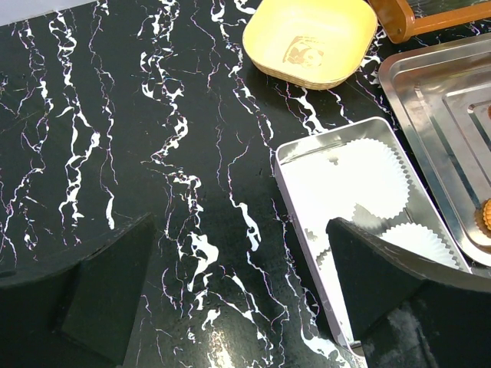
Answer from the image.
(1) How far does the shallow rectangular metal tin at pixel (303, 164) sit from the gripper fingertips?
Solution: 16.3 centimeters, roughly.
